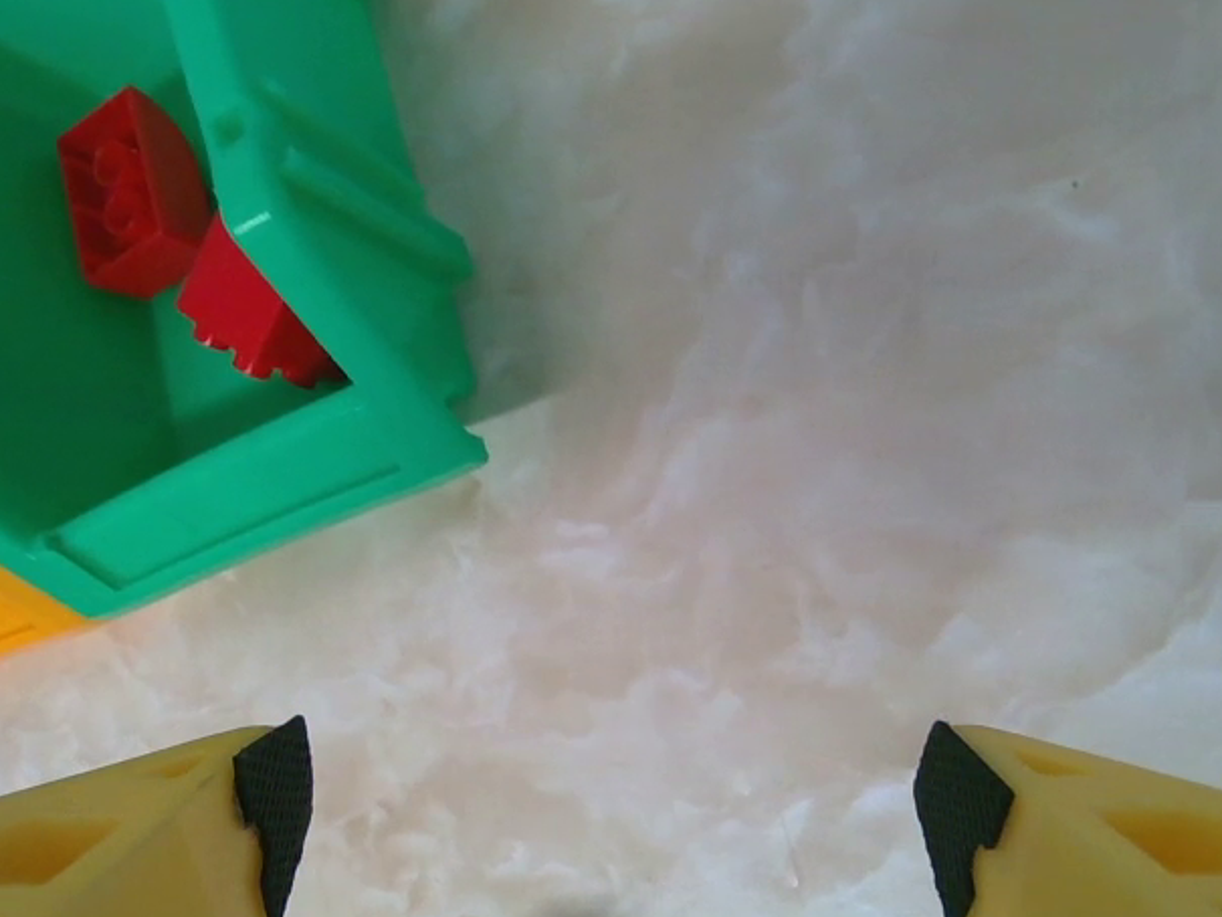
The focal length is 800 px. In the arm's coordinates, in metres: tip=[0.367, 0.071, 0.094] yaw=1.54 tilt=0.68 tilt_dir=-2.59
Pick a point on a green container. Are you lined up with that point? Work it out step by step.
Green container: at (132, 499)
Spot straight below the gripper: (768, 667)
Error right in the image ≈ -0.133 m
Error up in the image ≈ 0.037 m
Image right, in the arm's axes = (cos(yaw), sin(yaw)) = (cos(1.54), sin(1.54)) = (0.031, 1.000)
Image up, in the arm's axes = (-sin(yaw), cos(yaw)) = (-1.000, 0.031)
Move = error right × image right + error up × image up = -0.133 × (0.031, 1.000) + 0.037 × (-1.000, 0.031) = (-0.041, -0.132) m
Target = tip + move = (0.367, 0.071) + (-0.041, -0.132) = (0.326, -0.061) m
Length of the move = √((-0.041)² + (-0.132)²) = 0.138 m
Lined up (within 0.02 m)? 0.138 ≥ 0.02, so no
